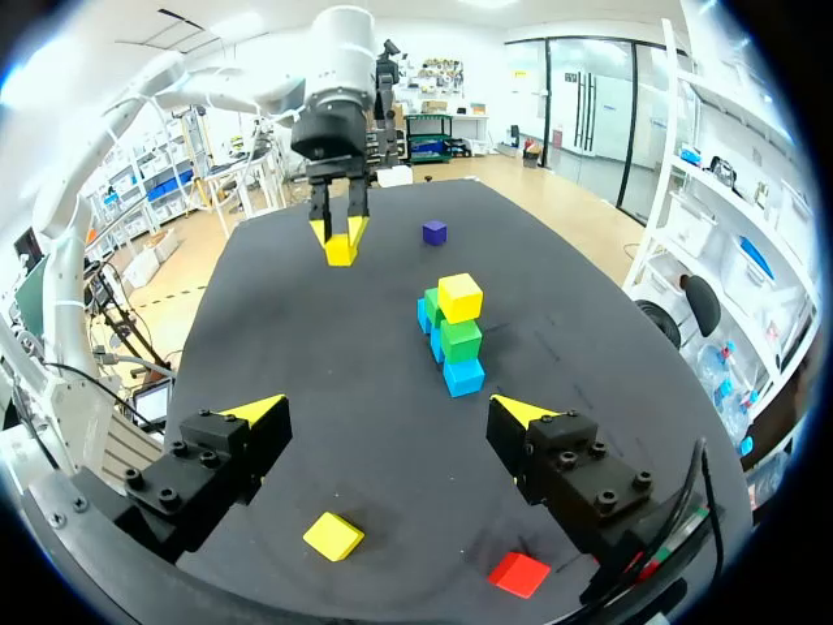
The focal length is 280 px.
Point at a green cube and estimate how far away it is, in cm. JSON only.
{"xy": [461, 339], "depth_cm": 22.9}
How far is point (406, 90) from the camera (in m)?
3.311
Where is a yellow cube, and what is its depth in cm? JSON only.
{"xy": [461, 296], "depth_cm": 22.4}
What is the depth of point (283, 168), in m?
3.224
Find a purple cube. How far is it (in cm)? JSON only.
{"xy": [435, 231], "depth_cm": 43.7}
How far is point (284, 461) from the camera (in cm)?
20.4
